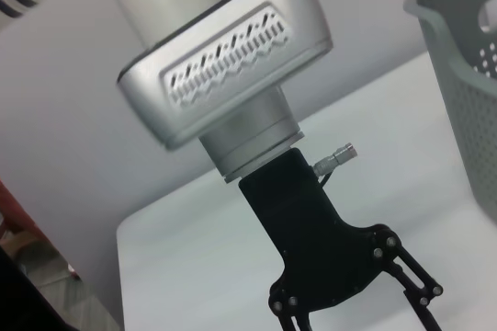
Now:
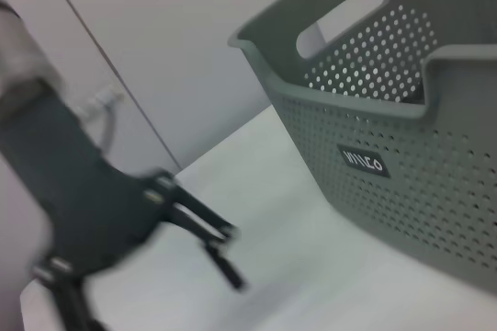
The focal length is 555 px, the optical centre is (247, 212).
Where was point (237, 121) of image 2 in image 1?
[364, 78]
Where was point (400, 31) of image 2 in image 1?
out of view
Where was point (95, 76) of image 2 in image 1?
hidden
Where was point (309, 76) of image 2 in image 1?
[485, 53]
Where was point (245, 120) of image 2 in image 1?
[373, 78]
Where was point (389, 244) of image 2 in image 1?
out of view
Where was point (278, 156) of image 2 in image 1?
[413, 130]
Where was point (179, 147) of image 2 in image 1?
[297, 98]
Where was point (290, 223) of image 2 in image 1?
[424, 218]
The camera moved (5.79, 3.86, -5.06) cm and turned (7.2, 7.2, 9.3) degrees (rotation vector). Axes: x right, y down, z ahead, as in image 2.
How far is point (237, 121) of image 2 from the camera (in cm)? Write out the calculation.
Same point in image 1: (364, 78)
Lens distortion: small
Without the rotation = (364, 78) rotated by (-7.2, -7.2, -9.3) degrees = (274, 141)
Parallax in x = 274 - 237 = 37 px
Pixels from centre = 274 - 247 = 27 px
Depth = (focal length * move right - pixels from centre * move ahead) / parallax = (555 * 5.79 - 27 * (-5.06)) / 37 = (3213.45 - (-136.62)) / 37 = 3350.07 / 37 = 90.5 cm
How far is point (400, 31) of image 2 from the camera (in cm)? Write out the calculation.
Same point in image 1: out of view, so can't triangulate
Estimated depth: about 58.3 cm
